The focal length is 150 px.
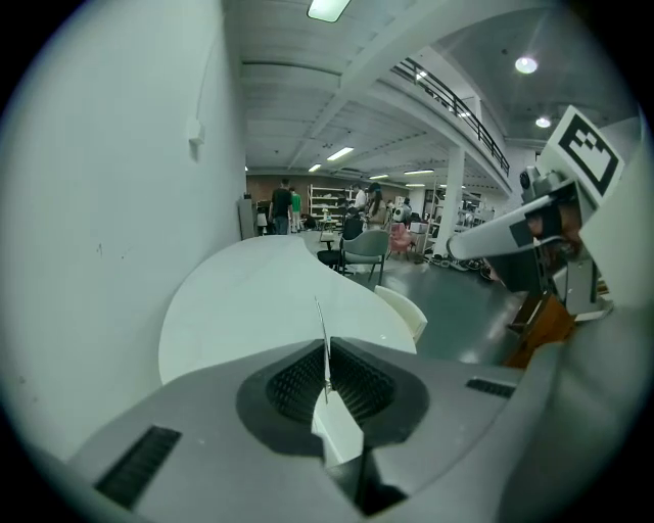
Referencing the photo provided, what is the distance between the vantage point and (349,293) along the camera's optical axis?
0.467 meters

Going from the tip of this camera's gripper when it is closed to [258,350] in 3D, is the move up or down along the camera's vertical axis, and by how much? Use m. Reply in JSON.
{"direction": "down", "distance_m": 0.118}

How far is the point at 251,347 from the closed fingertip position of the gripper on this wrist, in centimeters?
25.0

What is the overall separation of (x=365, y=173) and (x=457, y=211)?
135.21 inches

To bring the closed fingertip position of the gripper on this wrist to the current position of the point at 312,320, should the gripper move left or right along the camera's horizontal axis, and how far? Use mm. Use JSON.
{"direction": "left", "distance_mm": 40}

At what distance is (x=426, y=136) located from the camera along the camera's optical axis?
231.0 cm

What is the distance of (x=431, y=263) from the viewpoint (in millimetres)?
2835

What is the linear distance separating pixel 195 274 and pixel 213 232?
1.181 ft

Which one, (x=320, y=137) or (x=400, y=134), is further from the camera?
(x=320, y=137)

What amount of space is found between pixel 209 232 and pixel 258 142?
383.4cm

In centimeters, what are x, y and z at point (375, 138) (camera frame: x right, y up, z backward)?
(118.6, 297.3, -298.7)

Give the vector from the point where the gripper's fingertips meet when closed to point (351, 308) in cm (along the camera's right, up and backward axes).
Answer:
(6.0, -6.9, -29.1)

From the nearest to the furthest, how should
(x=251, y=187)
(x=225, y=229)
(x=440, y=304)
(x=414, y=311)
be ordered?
(x=414, y=311)
(x=225, y=229)
(x=440, y=304)
(x=251, y=187)

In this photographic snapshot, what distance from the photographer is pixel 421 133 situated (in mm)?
2349

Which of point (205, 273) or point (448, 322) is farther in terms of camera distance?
point (448, 322)

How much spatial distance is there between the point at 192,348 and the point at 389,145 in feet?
15.709

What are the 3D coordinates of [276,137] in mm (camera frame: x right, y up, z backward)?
(-1133, 2914, -2897)

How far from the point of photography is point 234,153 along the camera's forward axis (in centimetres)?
122.7

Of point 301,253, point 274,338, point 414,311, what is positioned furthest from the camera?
point 301,253

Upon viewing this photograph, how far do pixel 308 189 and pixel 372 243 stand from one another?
452.4 centimetres

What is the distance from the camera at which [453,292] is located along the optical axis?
1.834 meters

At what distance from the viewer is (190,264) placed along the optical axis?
49.6 centimetres

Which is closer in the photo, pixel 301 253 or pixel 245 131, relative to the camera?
pixel 301 253

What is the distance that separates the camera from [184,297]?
37.4 centimetres

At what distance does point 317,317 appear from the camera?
368 mm

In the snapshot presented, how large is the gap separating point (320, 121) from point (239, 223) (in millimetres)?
2319

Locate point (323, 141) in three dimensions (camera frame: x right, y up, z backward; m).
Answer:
(-0.052, 3.019, -3.240)
